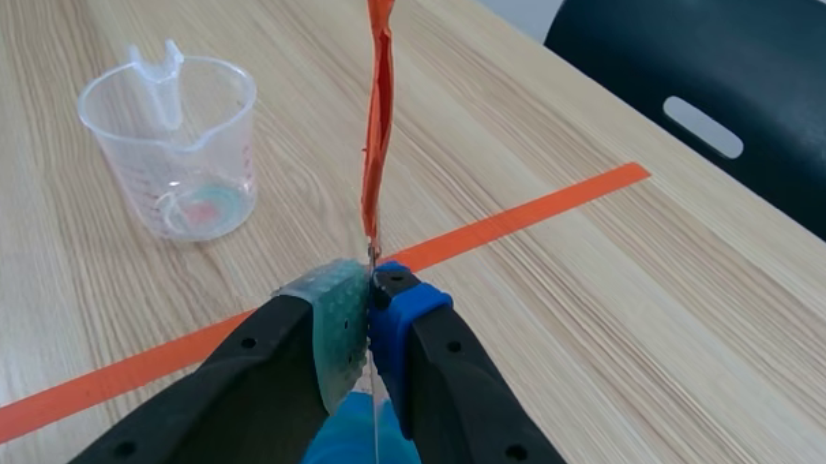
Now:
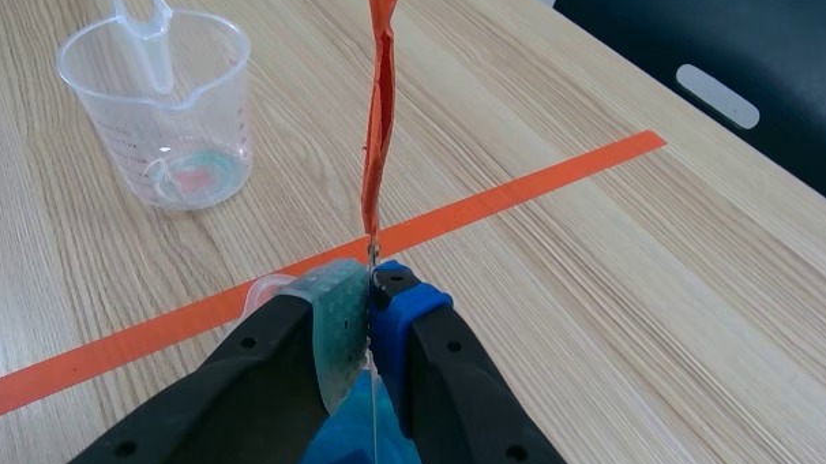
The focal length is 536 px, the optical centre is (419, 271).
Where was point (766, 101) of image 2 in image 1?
[750, 132]
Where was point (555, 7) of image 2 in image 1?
[545, 44]
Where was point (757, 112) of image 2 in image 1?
[740, 143]
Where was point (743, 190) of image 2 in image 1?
[724, 219]
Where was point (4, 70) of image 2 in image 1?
[24, 108]
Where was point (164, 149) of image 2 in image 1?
[173, 183]
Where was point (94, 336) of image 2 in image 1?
[106, 361]
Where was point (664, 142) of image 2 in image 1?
[648, 174]
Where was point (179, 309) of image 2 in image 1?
[186, 335]
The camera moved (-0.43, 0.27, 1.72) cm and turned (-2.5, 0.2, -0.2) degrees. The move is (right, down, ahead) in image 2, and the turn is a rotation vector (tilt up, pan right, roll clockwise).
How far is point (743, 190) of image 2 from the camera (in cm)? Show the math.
Match in image 1: (724, 219)
Lens distortion: small
Without the rotation = (724, 219) rotated by (2.5, -0.2, 0.2) degrees = (723, 196)
Shift in x = 723 - 743 = -20 px
Pixels from centre = 723 - 419 = 304 px
Depth = (focal length * move right - pixels from centre * move ahead) / shift = (536 * (-0.43) - 304 * 1.72) / (-20) = (-230.48 - 522.88) / (-20) = -753.36 / (-20) = 37.7 cm
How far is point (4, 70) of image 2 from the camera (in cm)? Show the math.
Match in image 1: (24, 108)
Lens distortion: small
Without the rotation = (24, 108) rotated by (2.5, -0.2, 0.2) degrees = (16, 80)
Shift in x = 16 - 4 = 12 px
Pixels from centre = 16 - 419 = -403 px
Depth = (focal length * move right - pixels from centre * move ahead) / shift = (536 * (-0.43) - (-403) * 1.72) / 12 = (-230.48 - (-693.16)) / 12 = 462.68 / 12 = 38.6 cm
